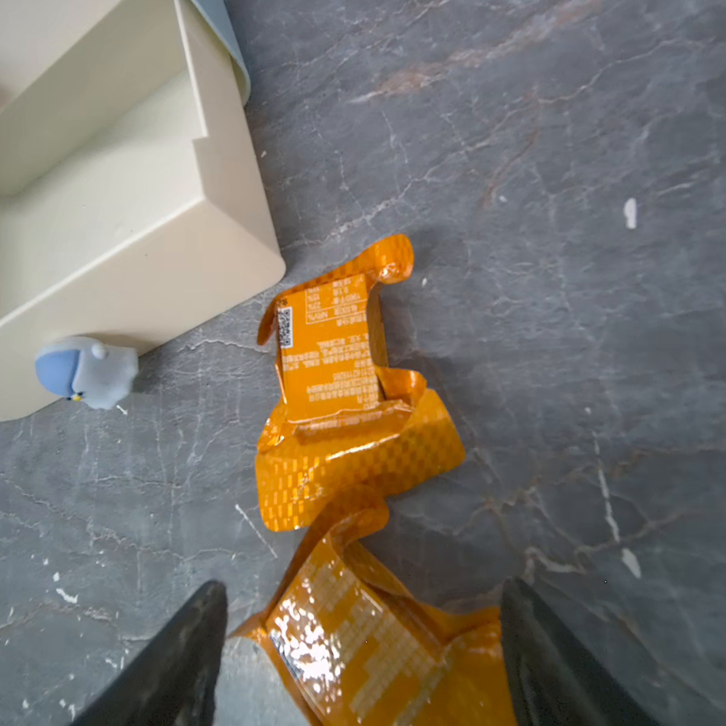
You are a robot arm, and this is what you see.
move to the orange cookie packet at pixel [359, 427] in tool frame = 0 centimetres to the left / 2 centimetres up / 4 centimetres forward
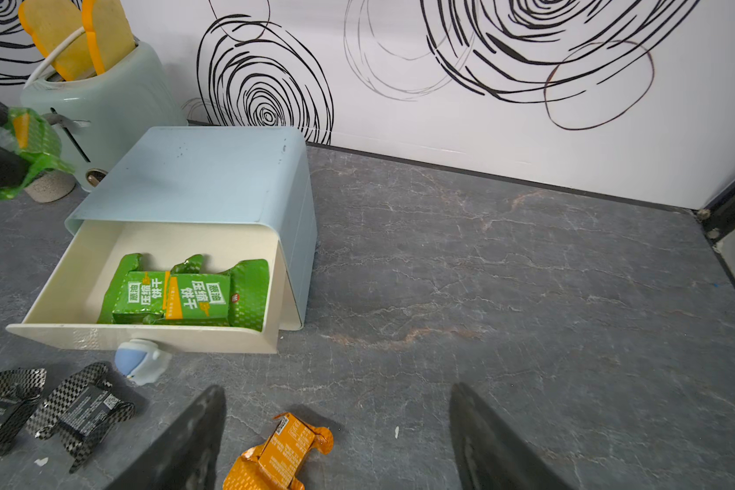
move to the orange packet in tool frame = 6 centimetres to the left / 18 centimetres down / 7 centimetres forward
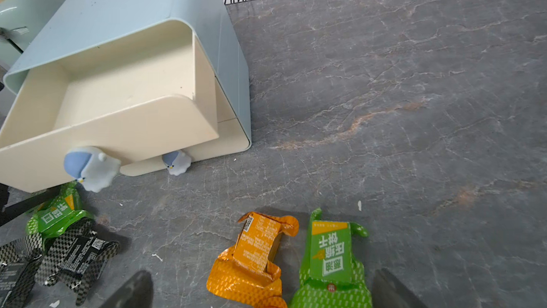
move to the green packet at pixel [330, 306] in tool frame = 5 centimetres to the right / 11 centimetres down / 5 centimetres forward
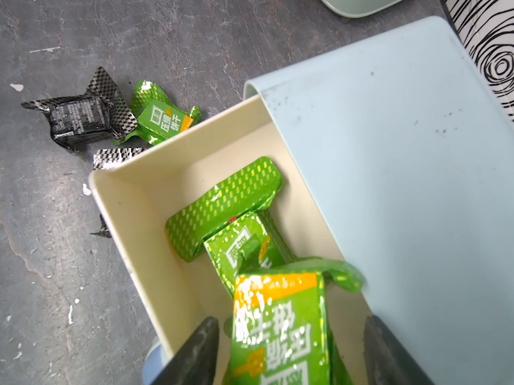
move to the green packet at pixel [244, 193] in tool frame = 3 centimetres to the left / 2 centimetres up / 6 centimetres forward
